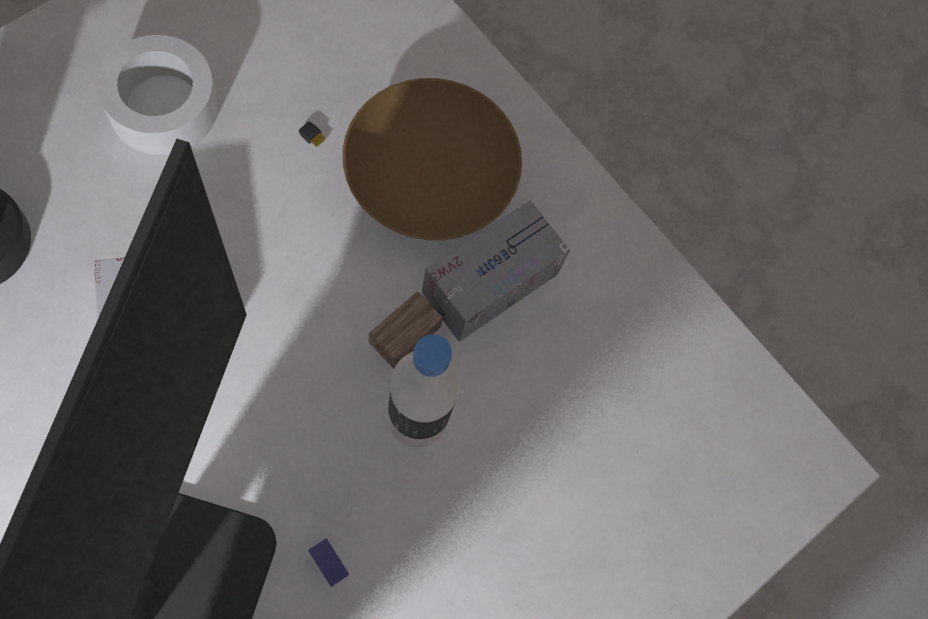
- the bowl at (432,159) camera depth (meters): 1.11
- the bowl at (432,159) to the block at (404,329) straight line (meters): 0.21
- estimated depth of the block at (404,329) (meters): 1.02
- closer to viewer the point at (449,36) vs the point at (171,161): point at (171,161)
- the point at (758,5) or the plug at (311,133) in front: plug at (311,133)
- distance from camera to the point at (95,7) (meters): 1.14
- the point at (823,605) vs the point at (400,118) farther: point at (823,605)
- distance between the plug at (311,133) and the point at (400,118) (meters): 0.10
